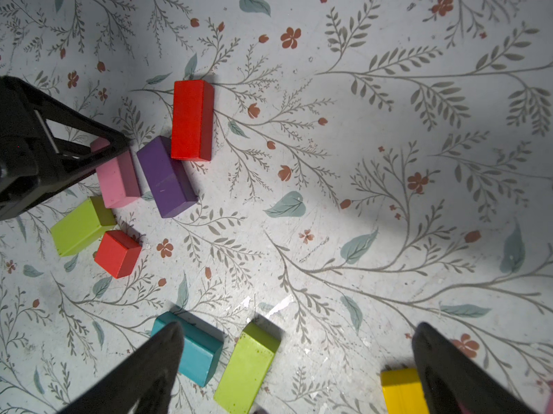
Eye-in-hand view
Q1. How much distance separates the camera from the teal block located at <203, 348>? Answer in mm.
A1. 186

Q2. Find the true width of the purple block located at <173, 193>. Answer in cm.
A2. 3.1

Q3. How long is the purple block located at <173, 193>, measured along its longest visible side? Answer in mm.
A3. 63

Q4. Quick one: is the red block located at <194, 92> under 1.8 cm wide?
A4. no

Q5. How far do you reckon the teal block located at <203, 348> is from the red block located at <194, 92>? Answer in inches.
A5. 7.6

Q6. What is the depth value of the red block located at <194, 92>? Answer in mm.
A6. 189

